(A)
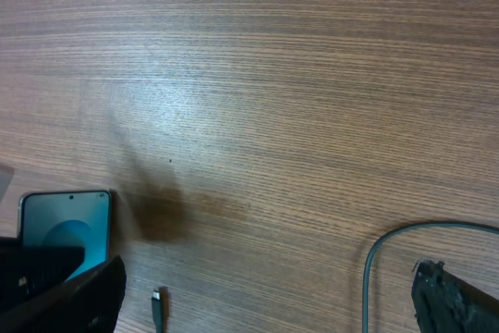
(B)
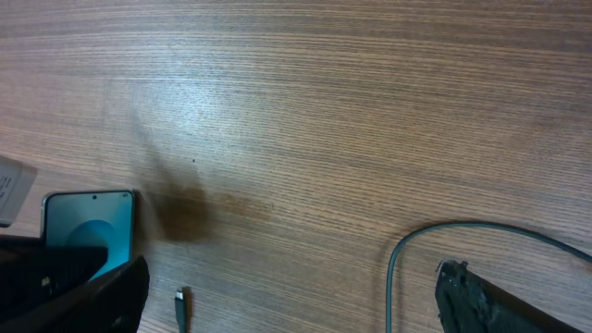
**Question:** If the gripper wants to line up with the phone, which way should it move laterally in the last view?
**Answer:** Left.

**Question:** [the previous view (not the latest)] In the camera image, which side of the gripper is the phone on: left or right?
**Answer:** Left.

